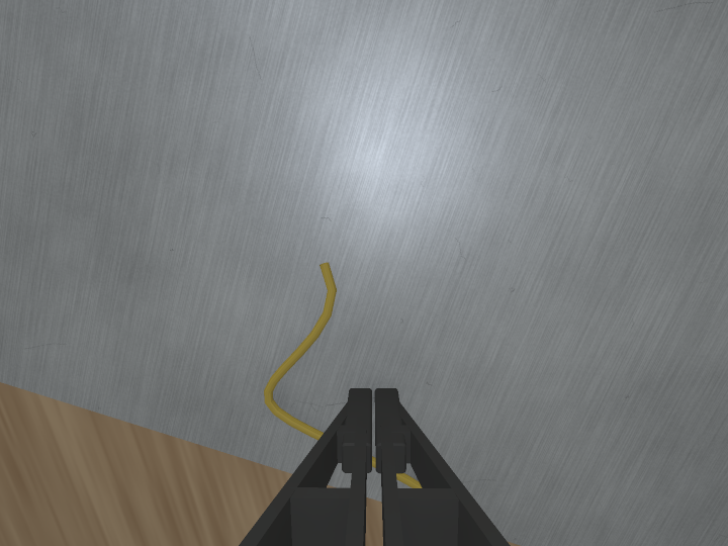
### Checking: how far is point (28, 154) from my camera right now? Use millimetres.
Looks like 126 millimeters.

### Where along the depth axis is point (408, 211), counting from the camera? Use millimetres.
I'd say 125 millimeters.

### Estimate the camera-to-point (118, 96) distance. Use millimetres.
Roughly 122 millimeters from the viewpoint.

